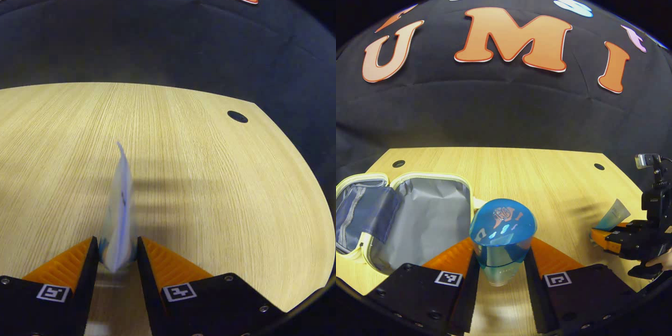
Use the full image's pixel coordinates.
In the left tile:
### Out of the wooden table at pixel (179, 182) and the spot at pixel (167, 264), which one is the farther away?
The wooden table at pixel (179, 182)

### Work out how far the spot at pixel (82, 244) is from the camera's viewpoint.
12.1 centimetres

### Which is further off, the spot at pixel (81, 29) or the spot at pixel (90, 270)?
The spot at pixel (81, 29)

